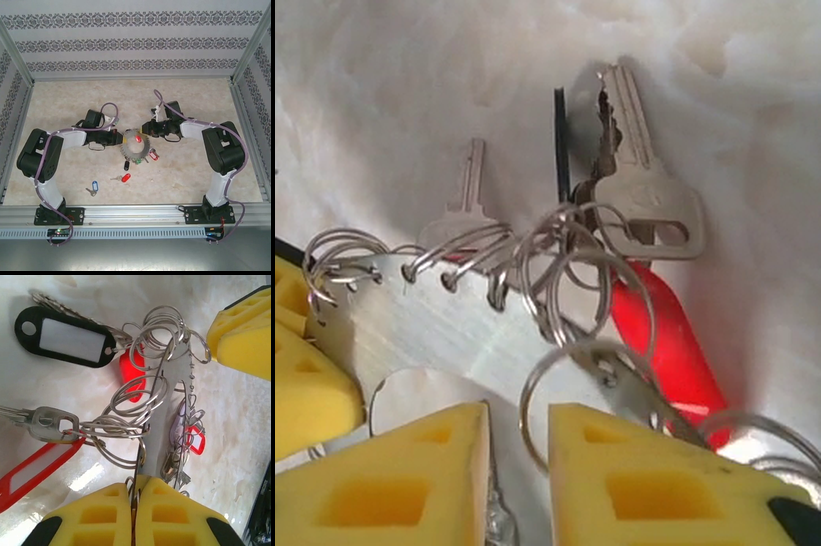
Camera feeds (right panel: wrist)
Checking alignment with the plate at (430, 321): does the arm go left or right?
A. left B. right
A

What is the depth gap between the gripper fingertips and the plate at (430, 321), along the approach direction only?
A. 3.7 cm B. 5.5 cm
A

